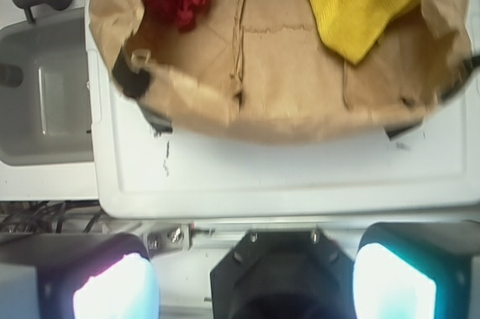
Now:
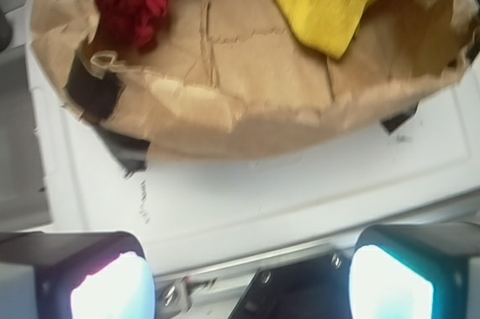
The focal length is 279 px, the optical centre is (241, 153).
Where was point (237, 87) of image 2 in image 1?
[259, 75]
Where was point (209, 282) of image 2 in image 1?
[209, 231]
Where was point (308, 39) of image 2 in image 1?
[329, 42]
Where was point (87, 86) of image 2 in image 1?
[127, 73]
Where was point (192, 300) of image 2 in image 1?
[193, 242]
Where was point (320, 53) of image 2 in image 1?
[340, 56]
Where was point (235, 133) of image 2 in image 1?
[231, 128]
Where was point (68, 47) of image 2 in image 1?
[116, 40]
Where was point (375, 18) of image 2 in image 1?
[402, 28]
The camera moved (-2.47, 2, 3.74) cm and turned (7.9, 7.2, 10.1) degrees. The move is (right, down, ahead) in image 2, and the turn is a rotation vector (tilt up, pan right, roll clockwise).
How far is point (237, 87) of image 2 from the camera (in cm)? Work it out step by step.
Same point in image 1: (259, 75)
Lens distortion: small
With the camera's turn undone = (259, 75) rotated by (-7.9, -7.2, -10.1) degrees = (214, 116)
Parallax in y = 116 - 87 = 29 px
Pixels from centre = 116 - 153 = -37 px
Depth = (focal length * move down - pixels from centre * move ahead) / parallax = (279 * 2 - (-37) * 3.74) / 29 = (558 - (-138.38)) / 29 = 696.38 / 29 = 24.0 cm
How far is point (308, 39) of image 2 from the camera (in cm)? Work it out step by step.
Same point in image 1: (329, 42)
Lens distortion: small
With the camera's turn undone = (329, 42) rotated by (-7.9, -7.2, -10.1) degrees = (273, 77)
Parallax in y = 77 - 39 = 38 px
Pixels from centre = 77 - 153 = -76 px
Depth = (focal length * move down - pixels from centre * move ahead) / parallax = (279 * 2 - (-76) * 3.74) / 38 = (558 - (-284.24)) / 38 = 842.24 / 38 = 22.2 cm
